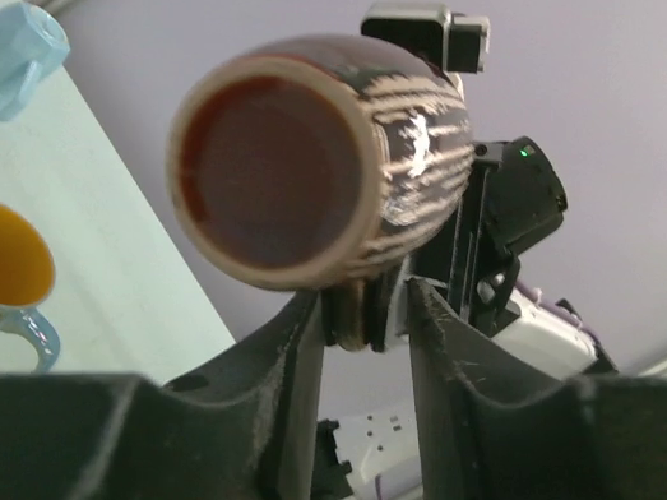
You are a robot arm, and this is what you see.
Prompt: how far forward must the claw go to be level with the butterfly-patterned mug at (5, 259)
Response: Roughly 12.5 centimeters ahead of the tips.

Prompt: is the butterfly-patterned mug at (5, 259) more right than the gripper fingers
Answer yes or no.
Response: No.

